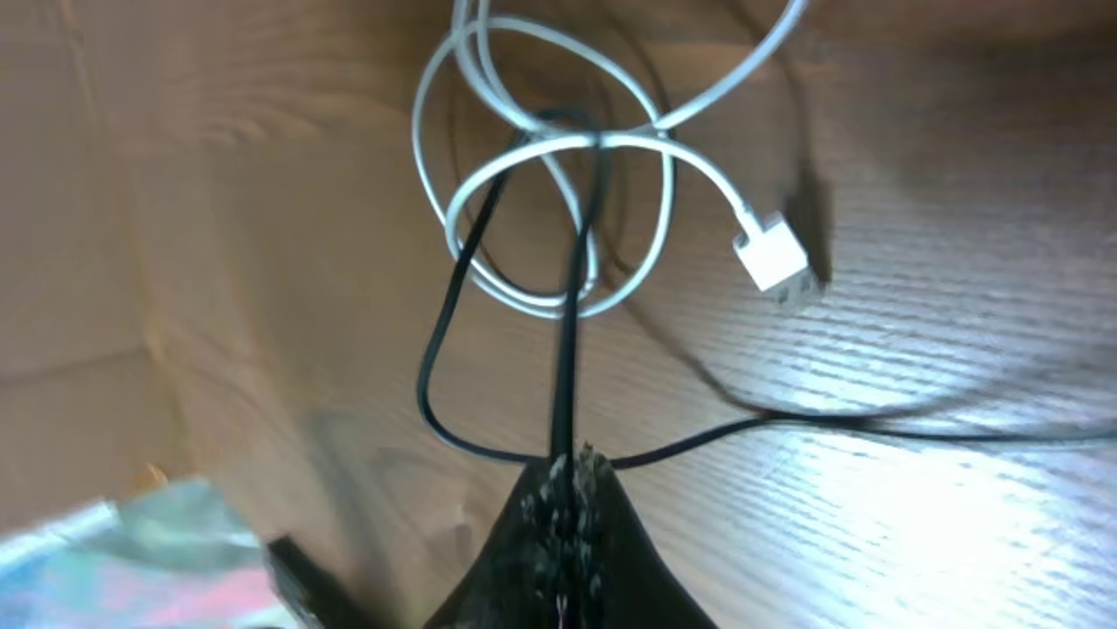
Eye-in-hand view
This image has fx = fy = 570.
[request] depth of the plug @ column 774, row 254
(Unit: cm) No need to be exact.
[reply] Roughly 15 centimeters from the viewpoint.
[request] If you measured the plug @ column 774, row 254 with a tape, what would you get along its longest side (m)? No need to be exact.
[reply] Somewhere around 0.02 meters.
